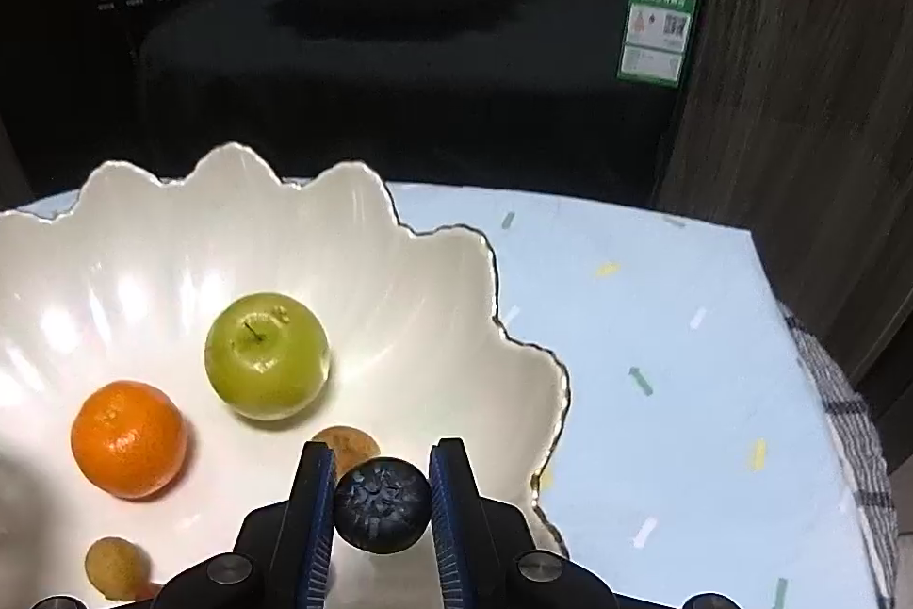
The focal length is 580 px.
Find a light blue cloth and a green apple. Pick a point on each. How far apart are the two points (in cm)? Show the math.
Light blue cloth: pixel (676, 355), depth: about 24.3 cm
Green apple: pixel (269, 355), depth: about 20.3 cm
Difference across the image: about 17.6 cm
Depth difference = 24.3 - 20.3 = 4.0 cm
Total distance = sqrt(difference across the image^2 + depth difference^2) = sqrt(17.6^2 + 4.0^2) = 18.0 cm
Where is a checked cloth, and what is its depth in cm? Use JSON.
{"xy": [853, 456], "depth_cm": 19.8}
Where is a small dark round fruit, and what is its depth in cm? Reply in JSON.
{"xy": [382, 502], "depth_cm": 10.7}
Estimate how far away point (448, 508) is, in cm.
9.3
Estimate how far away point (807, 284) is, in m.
0.43
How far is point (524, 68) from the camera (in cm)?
35.7
